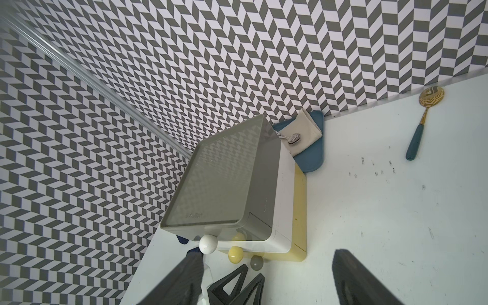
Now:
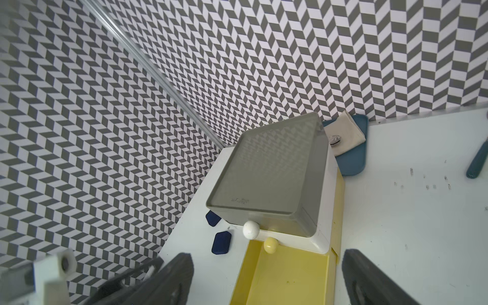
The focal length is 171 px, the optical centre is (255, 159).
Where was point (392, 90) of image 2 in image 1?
[340, 85]
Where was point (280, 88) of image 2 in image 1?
[237, 92]
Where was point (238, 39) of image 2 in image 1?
[184, 47]
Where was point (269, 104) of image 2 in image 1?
[230, 110]
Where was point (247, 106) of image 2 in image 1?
[208, 114]
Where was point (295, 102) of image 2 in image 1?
[254, 105]
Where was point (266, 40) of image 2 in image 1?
[213, 46]
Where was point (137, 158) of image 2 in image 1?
[91, 184]
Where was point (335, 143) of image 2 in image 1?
[295, 142]
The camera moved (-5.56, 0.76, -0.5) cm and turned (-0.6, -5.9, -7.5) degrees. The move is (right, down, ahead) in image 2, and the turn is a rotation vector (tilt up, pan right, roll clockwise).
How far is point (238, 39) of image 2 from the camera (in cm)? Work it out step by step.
Same point in image 1: (184, 47)
Lens distortion: small, but non-square pixels can throw off triangulation
Estimated depth ~ 49.5 cm
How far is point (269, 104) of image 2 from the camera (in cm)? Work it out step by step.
Same point in image 1: (230, 110)
Lens distortion: small
Without the rotation = (230, 110) rotated by (0.6, 5.9, 7.5) degrees = (254, 107)
Parallax in x = 254 - 269 = -15 px
Pixels from centre = 254 - 255 = -1 px
Depth = (focal length * move right - pixels from centre * move ahead) / parallax = (171 * (-5.56) - (-1) * (-0.5)) / (-15) = (-950.76 - 0.5) / (-15) = -951.26 / (-15) = 63.4 cm
